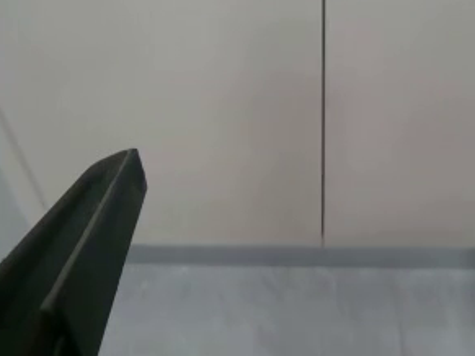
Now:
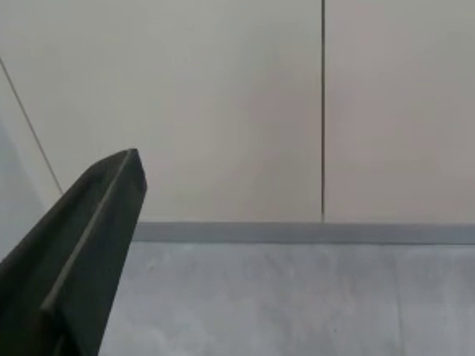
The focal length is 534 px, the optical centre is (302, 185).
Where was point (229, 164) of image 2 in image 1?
[224, 187]
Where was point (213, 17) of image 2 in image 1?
[207, 37]
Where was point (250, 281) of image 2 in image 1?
[247, 305]
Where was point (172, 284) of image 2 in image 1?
[165, 309]
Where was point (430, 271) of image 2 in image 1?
[433, 295]
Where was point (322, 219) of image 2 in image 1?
[321, 240]
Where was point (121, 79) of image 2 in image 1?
[111, 100]
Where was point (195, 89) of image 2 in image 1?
[188, 110]
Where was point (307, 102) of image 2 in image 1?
[307, 124]
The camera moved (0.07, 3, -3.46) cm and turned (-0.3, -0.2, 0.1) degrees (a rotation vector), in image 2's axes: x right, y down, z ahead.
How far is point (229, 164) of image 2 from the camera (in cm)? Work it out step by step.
Same point in image 1: (224, 187)
Lens distortion: small
Corrected for the turn = (224, 187) rotated by (0.3, 0.2, -0.1) degrees = (226, 184)
Parallax in y = 184 - 164 = 20 px
Pixels from centre = 184 - 185 = -1 px
Depth = (focal length * move down - pixels from centre * move ahead) / parallax = (534 * 3 - (-1) * (-3.46)) / 20 = (1602 - 3.46) / 20 = 1598.54 / 20 = 79.9 cm
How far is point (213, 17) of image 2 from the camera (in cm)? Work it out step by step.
Same point in image 1: (207, 37)
Lens distortion: small
Corrected for the turn = (207, 37) rotated by (0.3, 0.2, -0.1) degrees = (209, 34)
Parallax in y = 34 - 17 = 17 px
Pixels from centre = 34 - 185 = -151 px
Depth = (focal length * move down - pixels from centre * move ahead) / parallax = (534 * 3 - (-151) * (-3.46)) / 17 = (1602 - 522.46) / 17 = 1079.54 / 17 = 63.5 cm
